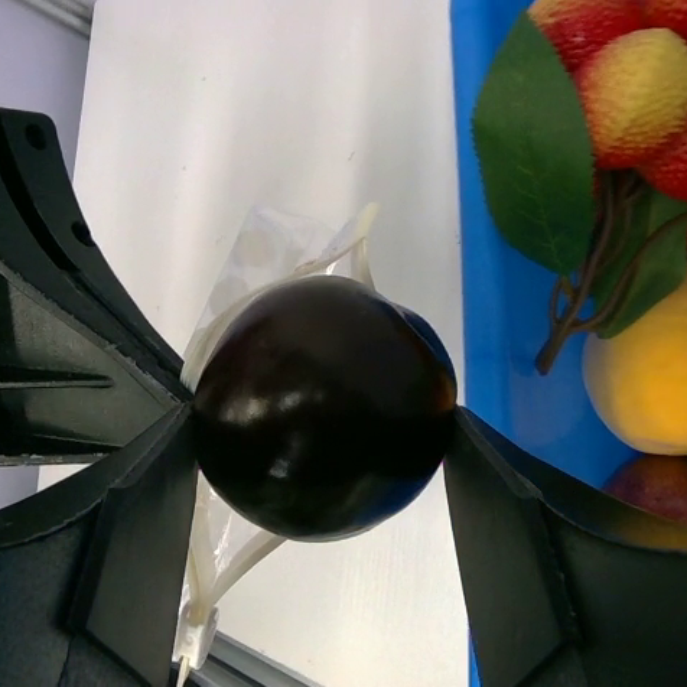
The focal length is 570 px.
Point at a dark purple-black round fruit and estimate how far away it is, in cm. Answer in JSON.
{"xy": [326, 394], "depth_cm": 11.9}
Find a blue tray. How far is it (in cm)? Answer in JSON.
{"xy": [544, 413], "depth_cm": 22.9}
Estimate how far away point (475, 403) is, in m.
0.219
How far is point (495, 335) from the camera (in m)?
0.217
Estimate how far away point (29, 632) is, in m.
0.062
